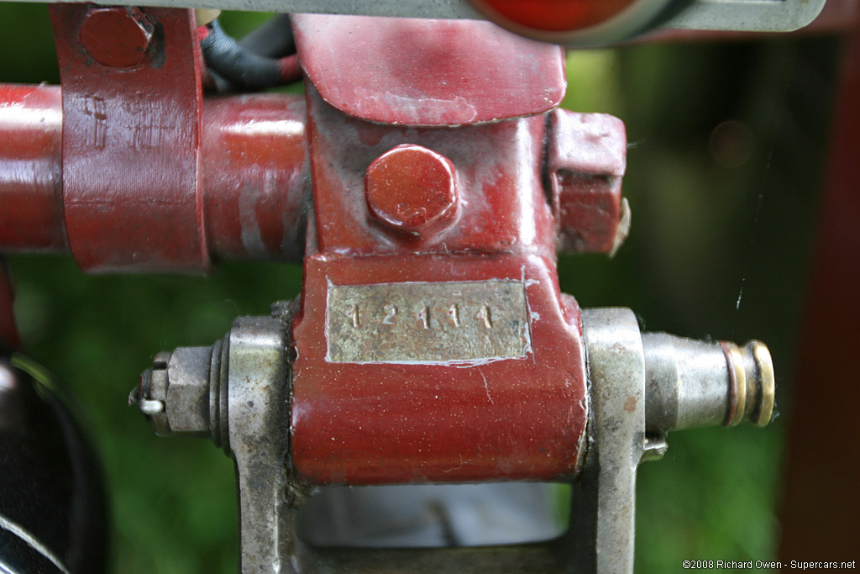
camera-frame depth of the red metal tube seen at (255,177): 0.302 m
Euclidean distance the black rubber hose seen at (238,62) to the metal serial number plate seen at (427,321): 0.097 m
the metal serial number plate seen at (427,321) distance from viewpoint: 0.281 m
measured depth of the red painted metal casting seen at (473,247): 0.292 m
